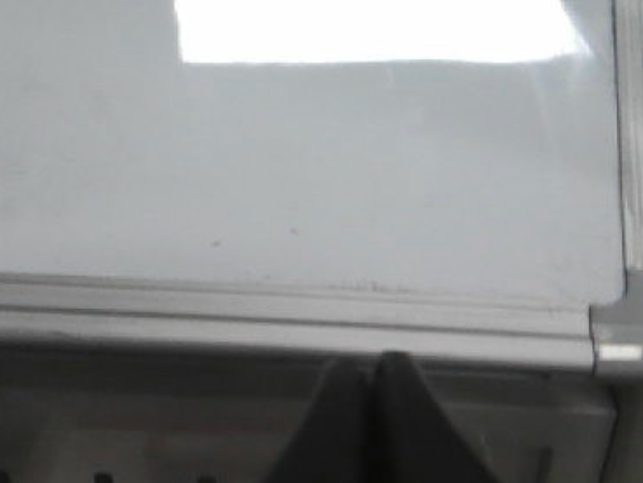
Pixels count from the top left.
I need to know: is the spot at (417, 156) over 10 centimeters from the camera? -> yes
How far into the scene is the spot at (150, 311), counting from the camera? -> 24.3 centimeters
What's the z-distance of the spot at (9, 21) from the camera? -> 26.7 centimeters
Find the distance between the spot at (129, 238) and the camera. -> 25.0 centimeters
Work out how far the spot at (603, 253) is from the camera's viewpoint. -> 24.6 centimeters
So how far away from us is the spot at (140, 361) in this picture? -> 25.5 centimeters
